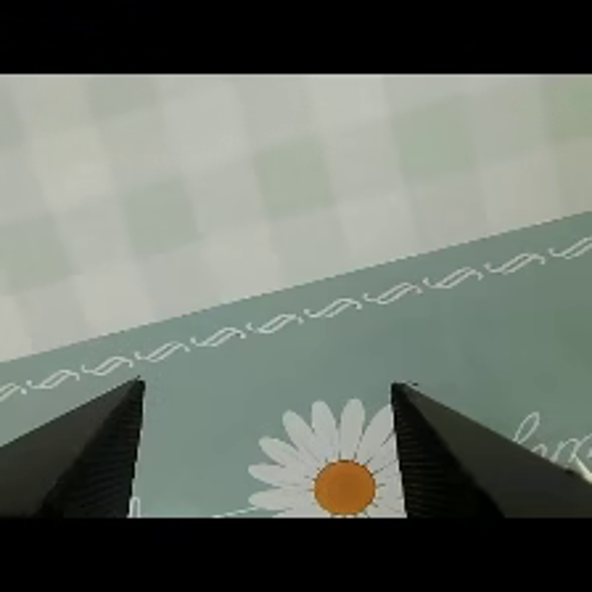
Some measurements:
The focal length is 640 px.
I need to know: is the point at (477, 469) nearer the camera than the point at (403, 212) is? yep
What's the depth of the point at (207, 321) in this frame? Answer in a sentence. I'd say 0.366 m.
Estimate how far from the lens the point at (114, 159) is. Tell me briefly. About 0.349 m.
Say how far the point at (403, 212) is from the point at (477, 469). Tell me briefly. Just about 0.277 m.
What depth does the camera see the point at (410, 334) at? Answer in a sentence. It's about 0.360 m away.
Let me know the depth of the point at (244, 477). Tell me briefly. Somewhere near 0.386 m.
